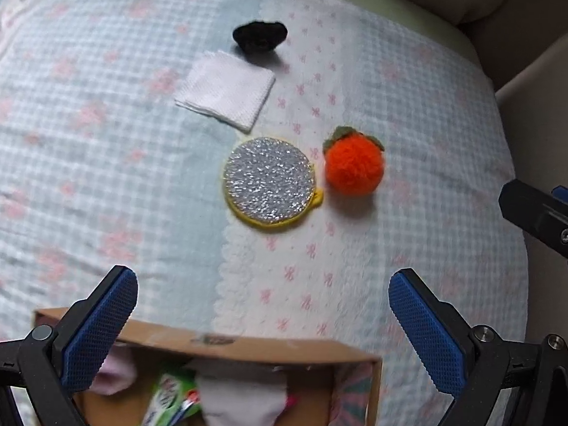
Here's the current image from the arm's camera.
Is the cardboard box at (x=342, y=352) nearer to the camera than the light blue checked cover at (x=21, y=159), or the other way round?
The cardboard box.

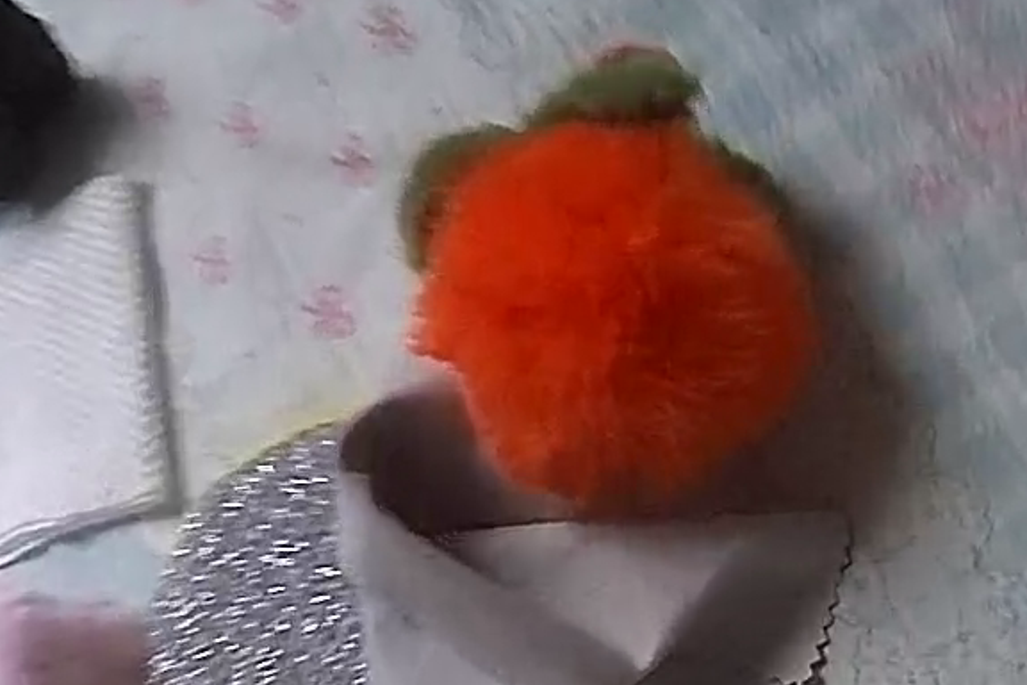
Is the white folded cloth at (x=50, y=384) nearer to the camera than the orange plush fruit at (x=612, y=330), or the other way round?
The orange plush fruit.

